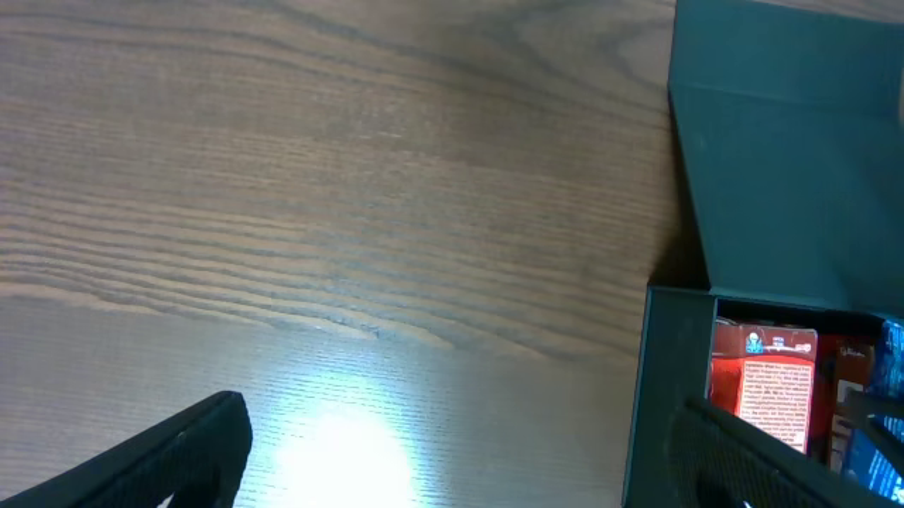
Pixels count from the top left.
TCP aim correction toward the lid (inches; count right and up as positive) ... [+11, +2]
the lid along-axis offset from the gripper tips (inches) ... 13
